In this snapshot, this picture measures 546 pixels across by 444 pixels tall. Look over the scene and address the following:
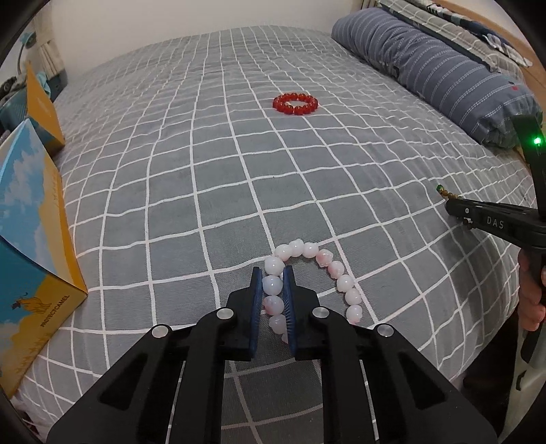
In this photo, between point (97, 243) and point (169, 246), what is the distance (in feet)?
0.262

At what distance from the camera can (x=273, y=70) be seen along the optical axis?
0.416 metres

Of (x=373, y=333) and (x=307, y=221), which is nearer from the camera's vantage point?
(x=373, y=333)

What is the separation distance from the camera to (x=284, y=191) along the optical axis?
0.179 meters

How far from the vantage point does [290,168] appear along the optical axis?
0.194 meters

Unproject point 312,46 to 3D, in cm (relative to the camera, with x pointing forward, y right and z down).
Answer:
(63.7, 17.2, -74.8)

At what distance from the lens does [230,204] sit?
0.170m

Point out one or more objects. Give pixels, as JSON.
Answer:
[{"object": "red bead bracelet", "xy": [295, 103]}, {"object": "rolled striped blue duvet", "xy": [440, 71]}, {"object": "pink bead bracelet", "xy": [335, 269]}]

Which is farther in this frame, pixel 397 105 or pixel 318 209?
pixel 397 105

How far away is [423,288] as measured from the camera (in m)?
0.133

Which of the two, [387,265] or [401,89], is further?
[401,89]

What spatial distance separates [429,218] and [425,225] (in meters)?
0.014

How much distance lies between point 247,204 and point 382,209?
0.402 ft

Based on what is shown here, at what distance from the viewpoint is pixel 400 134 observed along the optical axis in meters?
0.257

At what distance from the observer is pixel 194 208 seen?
16.7 cm

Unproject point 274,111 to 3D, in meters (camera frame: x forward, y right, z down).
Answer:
(0.265, 0.004, -0.159)

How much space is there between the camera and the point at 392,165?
21.3 centimetres

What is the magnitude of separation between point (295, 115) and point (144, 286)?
0.272 metres
